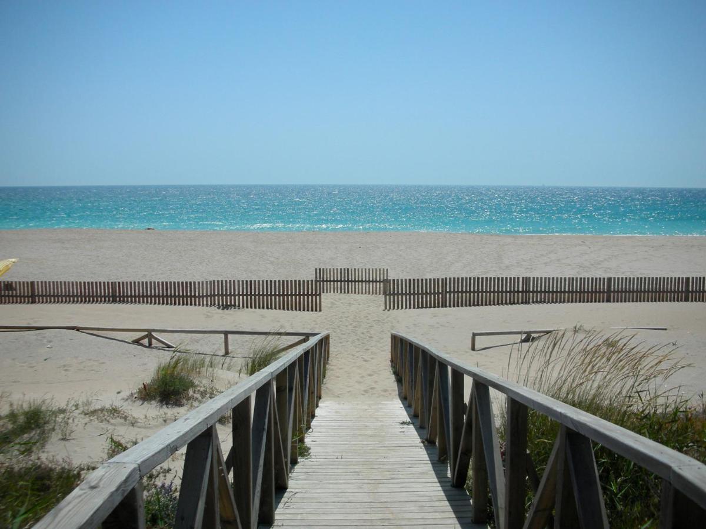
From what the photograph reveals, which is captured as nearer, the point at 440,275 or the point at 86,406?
the point at 86,406

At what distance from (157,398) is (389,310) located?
12.2 metres

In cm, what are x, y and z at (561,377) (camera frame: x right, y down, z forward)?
(187, 101, 495)

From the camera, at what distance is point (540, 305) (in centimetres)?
1884

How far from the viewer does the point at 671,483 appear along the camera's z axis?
1.50 metres

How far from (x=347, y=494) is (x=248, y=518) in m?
1.03

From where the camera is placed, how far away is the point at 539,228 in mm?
59875

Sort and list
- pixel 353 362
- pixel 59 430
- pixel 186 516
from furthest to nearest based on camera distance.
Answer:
pixel 353 362, pixel 59 430, pixel 186 516

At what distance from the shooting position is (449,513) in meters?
3.47

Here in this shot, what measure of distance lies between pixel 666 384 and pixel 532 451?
211 inches

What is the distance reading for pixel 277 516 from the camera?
11.3 ft

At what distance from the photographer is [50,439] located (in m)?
4.94

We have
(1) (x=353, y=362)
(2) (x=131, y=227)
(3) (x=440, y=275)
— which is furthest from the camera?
(2) (x=131, y=227)

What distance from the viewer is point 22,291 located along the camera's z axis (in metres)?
18.6

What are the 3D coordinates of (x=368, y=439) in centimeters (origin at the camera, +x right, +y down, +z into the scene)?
(15, 167, 525)

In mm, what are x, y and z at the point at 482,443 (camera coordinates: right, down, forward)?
(770, 1064, 3281)

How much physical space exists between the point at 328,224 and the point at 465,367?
62.5 meters

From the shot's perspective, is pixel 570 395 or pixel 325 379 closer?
pixel 570 395

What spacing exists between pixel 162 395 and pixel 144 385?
10.0 inches

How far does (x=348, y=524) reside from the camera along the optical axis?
130 inches

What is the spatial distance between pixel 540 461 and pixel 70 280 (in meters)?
23.5

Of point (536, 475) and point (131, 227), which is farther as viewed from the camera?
point (131, 227)

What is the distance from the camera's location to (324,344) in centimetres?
1121
